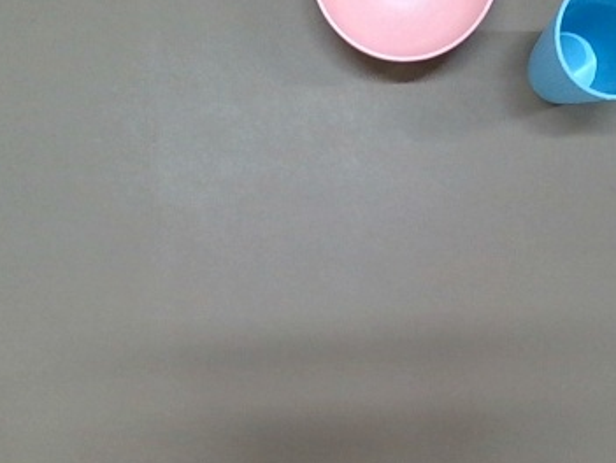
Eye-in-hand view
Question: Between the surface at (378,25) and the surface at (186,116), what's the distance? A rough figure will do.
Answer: ~17 cm

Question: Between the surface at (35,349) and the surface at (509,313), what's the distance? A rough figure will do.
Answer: ~40 cm

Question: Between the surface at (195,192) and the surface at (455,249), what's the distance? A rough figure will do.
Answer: ~22 cm

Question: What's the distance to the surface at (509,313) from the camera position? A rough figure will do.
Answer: ~56 cm

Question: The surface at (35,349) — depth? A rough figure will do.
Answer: ~57 cm

